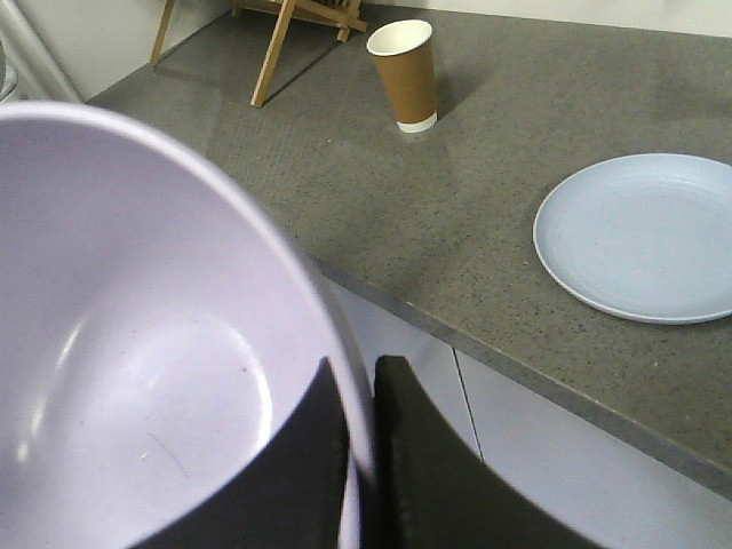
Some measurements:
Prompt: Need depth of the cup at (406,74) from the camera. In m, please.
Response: Maybe 0.743 meters.

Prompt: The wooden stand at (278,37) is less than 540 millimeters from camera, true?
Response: No

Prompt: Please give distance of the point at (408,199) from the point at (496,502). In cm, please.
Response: It's about 65.5 centimeters.

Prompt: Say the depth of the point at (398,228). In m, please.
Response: The depth is 0.682 meters.

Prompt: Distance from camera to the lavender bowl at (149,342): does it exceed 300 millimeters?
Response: No

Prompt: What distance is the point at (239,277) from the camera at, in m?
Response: About 0.148 meters.

